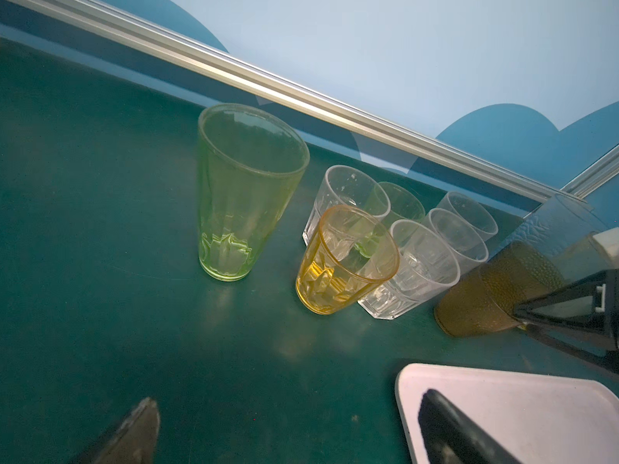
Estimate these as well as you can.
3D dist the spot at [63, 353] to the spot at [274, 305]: 6.7 inches
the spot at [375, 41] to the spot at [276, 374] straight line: 19.0 inches
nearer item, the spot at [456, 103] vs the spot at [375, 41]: The spot at [375, 41]
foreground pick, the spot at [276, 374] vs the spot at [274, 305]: The spot at [276, 374]
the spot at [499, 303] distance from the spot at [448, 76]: 15.3 inches
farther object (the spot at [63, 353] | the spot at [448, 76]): The spot at [448, 76]
